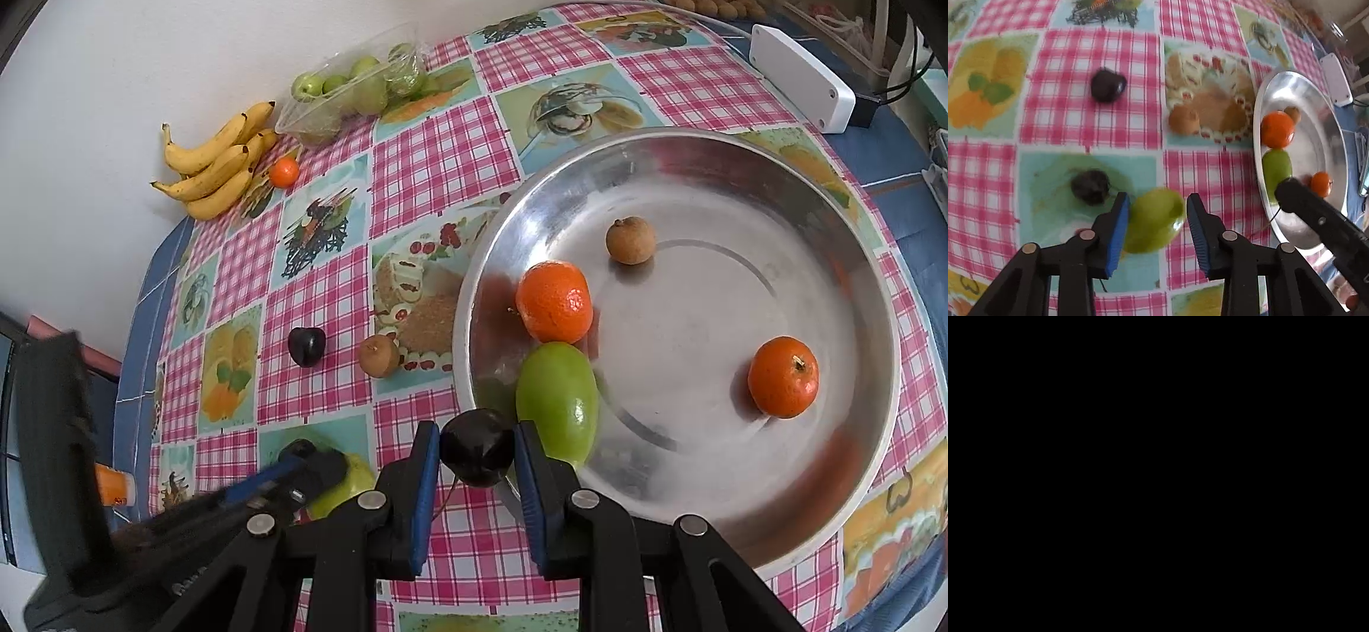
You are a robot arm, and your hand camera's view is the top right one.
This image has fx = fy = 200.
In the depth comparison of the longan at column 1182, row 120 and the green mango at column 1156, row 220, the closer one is the green mango.
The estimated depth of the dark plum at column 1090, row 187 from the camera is 4.9 inches.
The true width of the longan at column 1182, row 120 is 1.0 inches.
